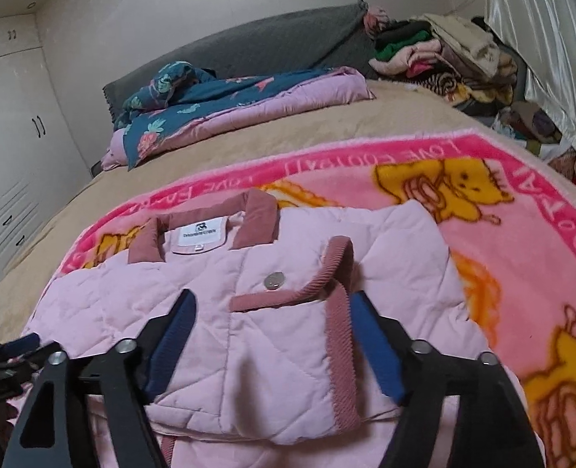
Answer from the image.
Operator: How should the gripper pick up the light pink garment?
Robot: Pinch a fold of fabric and lift gently
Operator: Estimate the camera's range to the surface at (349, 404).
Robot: 111 mm
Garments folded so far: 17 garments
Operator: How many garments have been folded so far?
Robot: So far, 17 garments have been folded.
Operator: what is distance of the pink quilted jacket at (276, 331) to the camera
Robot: 156 mm
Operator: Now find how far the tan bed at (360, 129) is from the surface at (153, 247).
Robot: 618 mm
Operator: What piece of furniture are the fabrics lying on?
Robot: A bed
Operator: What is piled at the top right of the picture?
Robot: A heap of clothes
